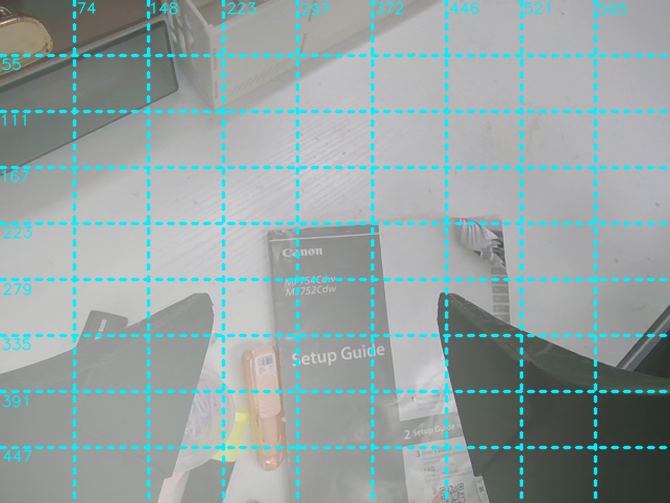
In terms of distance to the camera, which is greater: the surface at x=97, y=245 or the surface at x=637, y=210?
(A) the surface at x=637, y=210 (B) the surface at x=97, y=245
A
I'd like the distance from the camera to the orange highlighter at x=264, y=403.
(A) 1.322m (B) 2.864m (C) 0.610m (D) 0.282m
D
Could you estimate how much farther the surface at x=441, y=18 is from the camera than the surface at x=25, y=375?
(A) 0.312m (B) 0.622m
A
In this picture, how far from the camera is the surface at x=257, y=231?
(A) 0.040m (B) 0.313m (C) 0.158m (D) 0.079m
B
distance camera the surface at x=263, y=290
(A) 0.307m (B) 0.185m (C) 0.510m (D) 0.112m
A
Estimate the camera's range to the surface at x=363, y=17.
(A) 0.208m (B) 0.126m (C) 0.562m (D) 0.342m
D
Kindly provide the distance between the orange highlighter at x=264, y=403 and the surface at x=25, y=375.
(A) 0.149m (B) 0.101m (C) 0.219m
C
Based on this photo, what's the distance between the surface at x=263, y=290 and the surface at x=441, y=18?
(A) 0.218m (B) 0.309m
B
